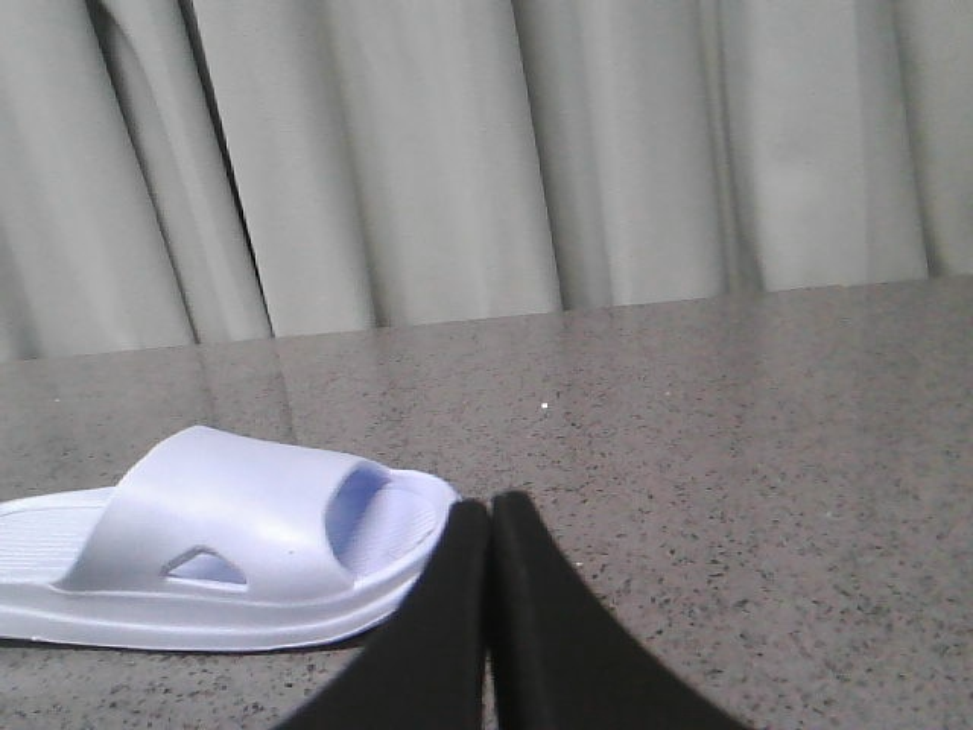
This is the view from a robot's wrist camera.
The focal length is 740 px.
### How far do I shift left or right to line up with the slipper @ x=231, y=543?
Left by 9.1 centimetres

### What's the forward offset of the slipper @ x=231, y=543 from the fingertips along the tool axis?
12.7 centimetres

